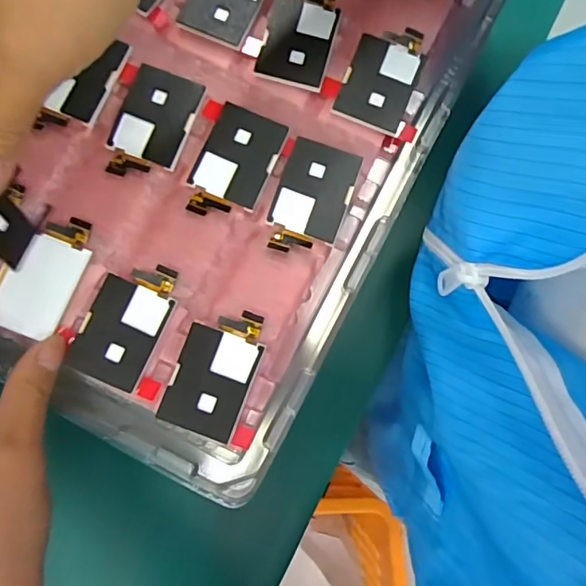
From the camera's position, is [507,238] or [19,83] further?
[507,238]

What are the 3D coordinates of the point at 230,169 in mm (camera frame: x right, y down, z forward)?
(-30, -59, 255)

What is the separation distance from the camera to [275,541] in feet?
1.088

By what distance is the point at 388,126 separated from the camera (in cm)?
26.4

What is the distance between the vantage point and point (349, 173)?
257 millimetres

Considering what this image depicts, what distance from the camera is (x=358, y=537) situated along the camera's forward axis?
2.591ft

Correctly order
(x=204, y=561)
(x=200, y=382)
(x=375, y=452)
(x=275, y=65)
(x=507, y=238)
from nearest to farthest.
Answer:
(x=507, y=238) → (x=200, y=382) → (x=275, y=65) → (x=204, y=561) → (x=375, y=452)

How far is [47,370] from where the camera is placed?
0.229 m

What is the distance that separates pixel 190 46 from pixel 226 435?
0.195 metres

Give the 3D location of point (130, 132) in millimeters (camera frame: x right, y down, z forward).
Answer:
(-79, -78, 256)

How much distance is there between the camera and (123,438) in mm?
242

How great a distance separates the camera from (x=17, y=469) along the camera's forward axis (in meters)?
0.197

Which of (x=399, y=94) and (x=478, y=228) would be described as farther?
(x=399, y=94)

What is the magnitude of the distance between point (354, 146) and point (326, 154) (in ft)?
0.063

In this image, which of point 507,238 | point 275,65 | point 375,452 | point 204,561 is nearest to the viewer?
point 507,238

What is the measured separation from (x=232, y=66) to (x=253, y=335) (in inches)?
5.48

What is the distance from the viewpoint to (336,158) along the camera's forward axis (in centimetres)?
25.8

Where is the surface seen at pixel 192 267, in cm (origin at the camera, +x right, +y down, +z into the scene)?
(-4.8, -1.2, 25.0)

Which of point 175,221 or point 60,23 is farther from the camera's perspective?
point 175,221

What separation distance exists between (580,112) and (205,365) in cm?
17.7

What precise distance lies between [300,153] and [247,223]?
4.3cm

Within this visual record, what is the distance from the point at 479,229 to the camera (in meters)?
0.217

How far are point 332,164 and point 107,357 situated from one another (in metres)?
0.139
